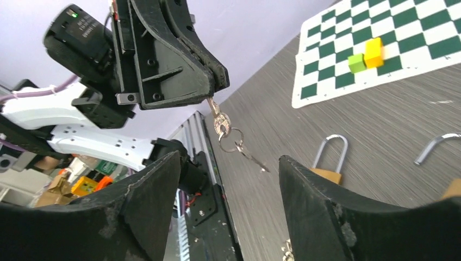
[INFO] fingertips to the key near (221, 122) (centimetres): 3
